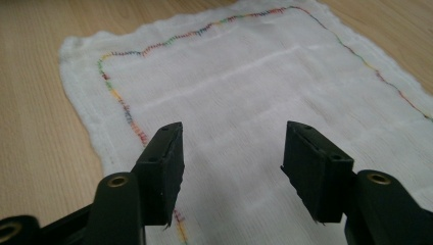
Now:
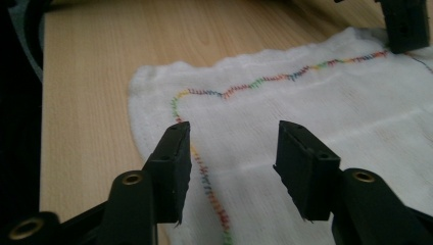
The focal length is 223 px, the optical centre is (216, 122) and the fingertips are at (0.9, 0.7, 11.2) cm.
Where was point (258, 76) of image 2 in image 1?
[171, 35]
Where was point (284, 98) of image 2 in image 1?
[193, 49]
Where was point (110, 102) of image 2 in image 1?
[42, 70]
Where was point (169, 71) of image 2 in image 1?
[93, 40]
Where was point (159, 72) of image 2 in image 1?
[84, 42]
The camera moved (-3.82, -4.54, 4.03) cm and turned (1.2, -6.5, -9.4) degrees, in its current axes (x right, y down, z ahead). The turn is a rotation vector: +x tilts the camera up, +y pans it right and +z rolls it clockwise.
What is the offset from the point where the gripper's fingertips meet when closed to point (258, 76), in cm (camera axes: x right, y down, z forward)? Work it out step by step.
Same point in image 1: (171, 35)
Lens distortion: small
Without the rotation = (171, 35) rotated by (-1.2, 6.5, 9.4) degrees = (211, 37)
Parallax in x = 211 - 258 = -47 px
Pixels from centre = 211 - 216 = -5 px
Depth = (focal length · move right - pixels from centre · move ahead) / parallax = (223 · (-3.82) - (-5) · 4.03) / (-47) = (-851.86 - (-20.15)) / (-47) = -831.71 / (-47) = 17.7 cm
Right of the camera = (x - centre x) · depth / focal length = (258 - 216) · 17.7 / 223 = 3.3 cm
Down from the camera = (y - centre y) · depth / focal length = (76 - 122) · 17.7 / 223 = -3.7 cm
Offset = (right, down, depth) - fingertips = (3.3, -3.7, 17.7) - (0.9, 0.7, 11.2) = (2.4, -4.4, 6.5) cm
Would closing now pinch that exact spot? no
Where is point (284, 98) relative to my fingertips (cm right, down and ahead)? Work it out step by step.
Same point in image 1: (193, 49)
Lens distortion: small
Without the rotation = (193, 49) rotated by (-1.2, 6.5, 9.4) degrees = (230, 54)
Parallax in x = 230 - 284 = -54 px
Pixels from centre = 230 - 216 = 14 px
Depth = (focal length · move right - pixels from centre · move ahead) / parallax = (223 · (-3.82) - 14 · 4.03) / (-54) = (-851.86 - 56.42) / (-54) = -908.28 / (-54) = 16.8 cm
Right of the camera = (x - centre x) · depth / focal length = (284 - 216) · 16.8 / 223 = 5.1 cm
Down from the camera = (y - centre y) · depth / focal length = (98 - 122) · 16.8 / 223 = -1.8 cm
Offset = (right, down, depth) - fingertips = (5.1, -1.8, 16.8) - (0.9, 0.7, 11.2) = (4.2, -2.5, 5.6) cm
Would closing now pinch that exact spot? no
